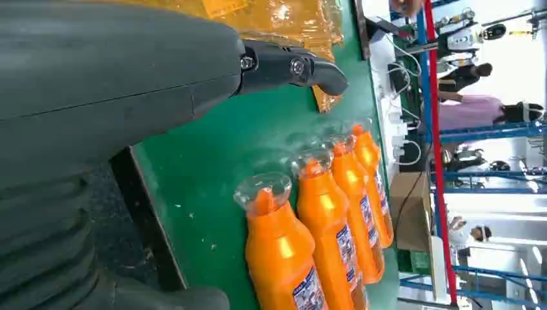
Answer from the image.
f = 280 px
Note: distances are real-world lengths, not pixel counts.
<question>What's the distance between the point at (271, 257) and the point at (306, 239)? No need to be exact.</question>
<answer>Roughly 5 centimeters in a straight line.</answer>
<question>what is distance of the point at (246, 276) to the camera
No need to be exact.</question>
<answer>The depth is 30 centimeters.</answer>
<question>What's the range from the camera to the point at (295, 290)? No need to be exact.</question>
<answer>Depth: 28 centimeters.</answer>
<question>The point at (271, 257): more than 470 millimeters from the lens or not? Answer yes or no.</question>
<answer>no</answer>
